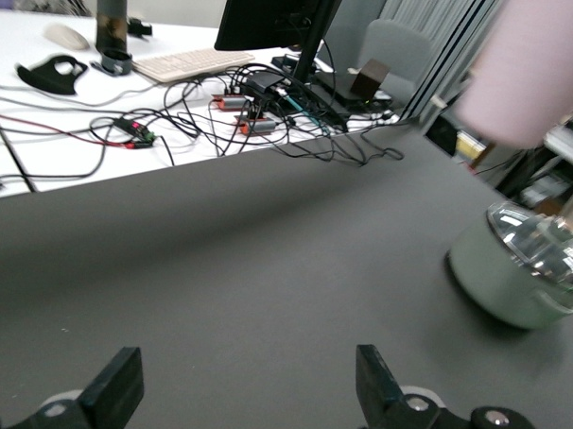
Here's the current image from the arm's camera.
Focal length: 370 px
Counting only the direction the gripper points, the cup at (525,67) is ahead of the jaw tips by 5 centimetres.
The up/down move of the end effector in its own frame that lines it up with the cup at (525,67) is 15 centimetres up.
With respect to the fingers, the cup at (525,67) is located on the right.
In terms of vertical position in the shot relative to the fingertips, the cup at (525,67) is further up.
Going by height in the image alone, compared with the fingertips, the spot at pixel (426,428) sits lower.
